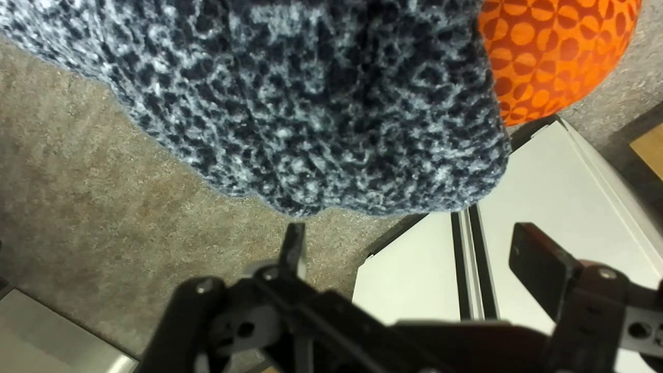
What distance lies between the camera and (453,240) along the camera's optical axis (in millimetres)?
1019

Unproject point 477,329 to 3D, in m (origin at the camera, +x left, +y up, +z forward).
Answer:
(-0.036, -0.035, 0.094)

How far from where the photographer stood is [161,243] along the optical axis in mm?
1833

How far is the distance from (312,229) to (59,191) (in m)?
1.237

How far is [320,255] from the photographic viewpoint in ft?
5.146

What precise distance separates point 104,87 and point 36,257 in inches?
51.63

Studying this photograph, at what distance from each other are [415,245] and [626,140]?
69.6cm

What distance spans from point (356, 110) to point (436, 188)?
0.083 metres

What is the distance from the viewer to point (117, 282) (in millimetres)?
2082

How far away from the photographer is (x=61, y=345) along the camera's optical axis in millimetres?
2319

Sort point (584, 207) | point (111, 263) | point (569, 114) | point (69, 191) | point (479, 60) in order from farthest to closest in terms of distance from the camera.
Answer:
1. point (111, 263)
2. point (69, 191)
3. point (569, 114)
4. point (584, 207)
5. point (479, 60)

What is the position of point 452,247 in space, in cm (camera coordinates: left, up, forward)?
(-31.6, -16.1, 100.8)

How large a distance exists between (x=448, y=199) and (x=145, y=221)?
5.924 feet

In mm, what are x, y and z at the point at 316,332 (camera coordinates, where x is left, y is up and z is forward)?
(4, -34, 88)

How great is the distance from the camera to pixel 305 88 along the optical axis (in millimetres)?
178

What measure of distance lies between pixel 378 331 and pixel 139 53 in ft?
0.609

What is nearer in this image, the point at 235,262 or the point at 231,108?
the point at 231,108

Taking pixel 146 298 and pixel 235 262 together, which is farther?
pixel 146 298

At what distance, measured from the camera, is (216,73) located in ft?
0.632

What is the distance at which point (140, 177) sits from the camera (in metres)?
1.624

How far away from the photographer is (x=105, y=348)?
95.87 inches

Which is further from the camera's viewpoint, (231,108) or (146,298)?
(146,298)

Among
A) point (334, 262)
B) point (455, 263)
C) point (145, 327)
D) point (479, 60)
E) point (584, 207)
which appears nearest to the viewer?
point (479, 60)
